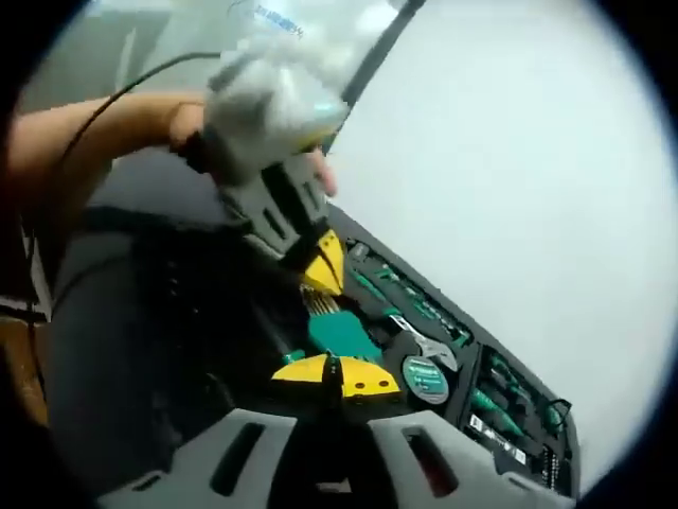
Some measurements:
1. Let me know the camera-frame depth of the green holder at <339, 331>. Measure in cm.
around 16.4 cm
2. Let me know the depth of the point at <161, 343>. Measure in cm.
around 8.8 cm
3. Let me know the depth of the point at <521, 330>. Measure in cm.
around 38.0 cm
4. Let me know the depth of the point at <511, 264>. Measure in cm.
around 41.6 cm
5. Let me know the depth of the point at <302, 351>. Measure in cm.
around 13.7 cm
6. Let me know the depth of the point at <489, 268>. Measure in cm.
around 45.4 cm
